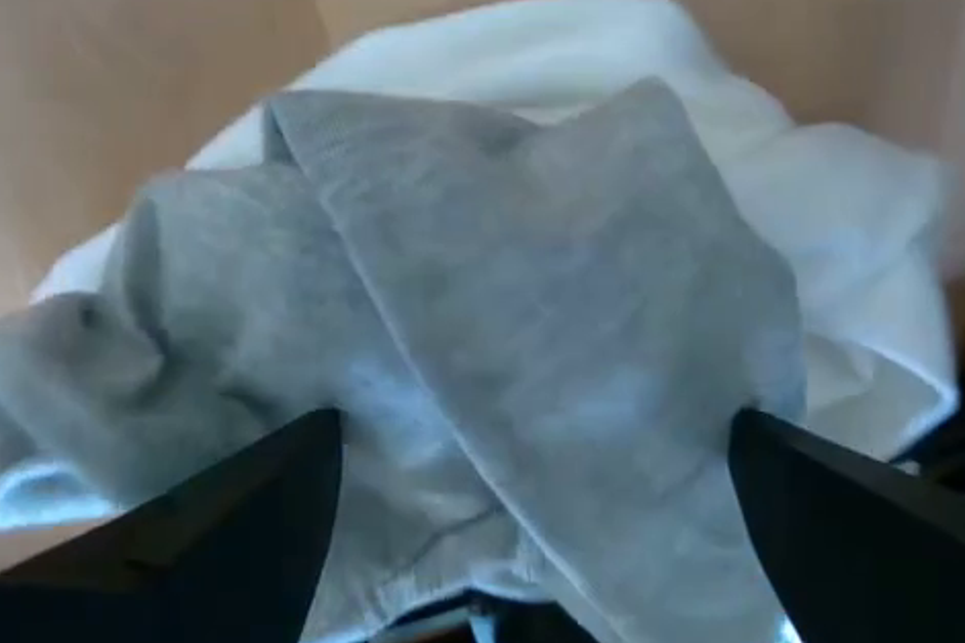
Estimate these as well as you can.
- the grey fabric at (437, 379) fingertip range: 25 mm
